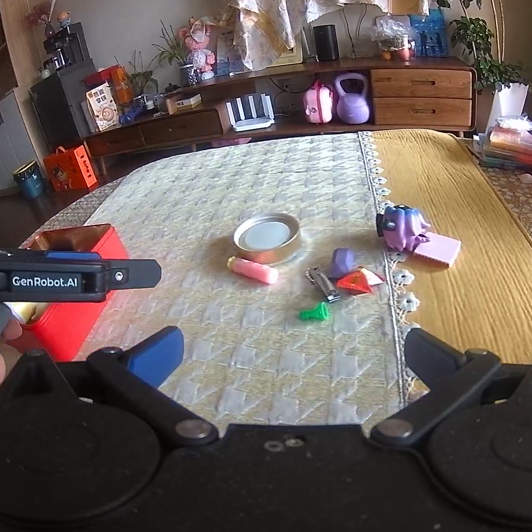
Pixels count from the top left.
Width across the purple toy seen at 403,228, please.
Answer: 48 millimetres
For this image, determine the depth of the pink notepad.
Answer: 336 millimetres
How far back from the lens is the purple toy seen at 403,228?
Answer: 329 millimetres
